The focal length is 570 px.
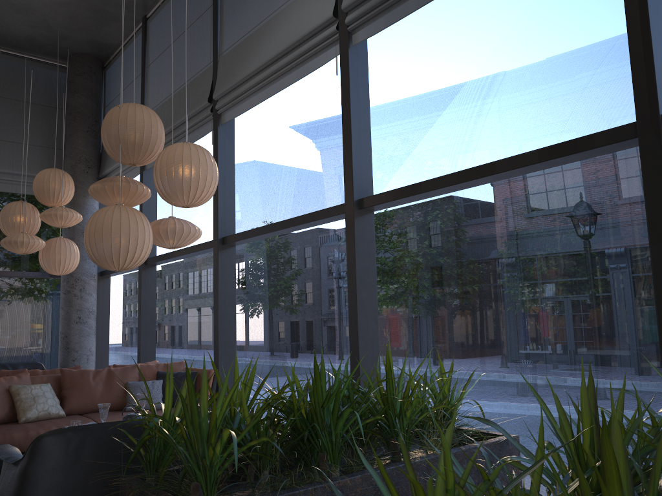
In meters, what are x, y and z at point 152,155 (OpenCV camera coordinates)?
(-1.36, -0.70, 4.37)

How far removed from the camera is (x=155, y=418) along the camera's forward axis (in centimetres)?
226

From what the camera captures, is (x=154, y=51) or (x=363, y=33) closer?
(x=363, y=33)

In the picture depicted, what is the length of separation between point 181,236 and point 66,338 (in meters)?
4.80

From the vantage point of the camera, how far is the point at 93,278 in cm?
848

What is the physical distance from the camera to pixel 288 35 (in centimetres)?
488

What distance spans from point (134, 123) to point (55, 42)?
539 cm

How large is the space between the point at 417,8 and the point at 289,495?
3.09 metres

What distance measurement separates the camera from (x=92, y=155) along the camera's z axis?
864 centimetres

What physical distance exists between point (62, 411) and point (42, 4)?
538 cm

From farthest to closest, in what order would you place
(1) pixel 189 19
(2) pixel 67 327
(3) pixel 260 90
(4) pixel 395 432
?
(2) pixel 67 327 → (1) pixel 189 19 → (3) pixel 260 90 → (4) pixel 395 432

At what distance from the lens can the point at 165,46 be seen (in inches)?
283

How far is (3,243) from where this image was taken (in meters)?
6.53

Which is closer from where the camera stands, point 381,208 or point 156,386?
point 381,208

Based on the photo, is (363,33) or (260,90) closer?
(363,33)

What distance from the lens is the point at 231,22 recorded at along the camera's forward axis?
5.82m

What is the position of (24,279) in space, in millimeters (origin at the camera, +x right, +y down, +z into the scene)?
(-5132, 525, 9592)

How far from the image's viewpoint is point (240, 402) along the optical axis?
8.48 ft

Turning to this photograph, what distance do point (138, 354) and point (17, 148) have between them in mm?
3807

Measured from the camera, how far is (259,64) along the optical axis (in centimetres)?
518

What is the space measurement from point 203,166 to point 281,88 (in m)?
1.36

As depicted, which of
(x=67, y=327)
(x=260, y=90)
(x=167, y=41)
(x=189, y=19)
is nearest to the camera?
(x=260, y=90)

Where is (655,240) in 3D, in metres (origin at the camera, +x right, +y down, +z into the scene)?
(1.42, -0.03, 2.52)
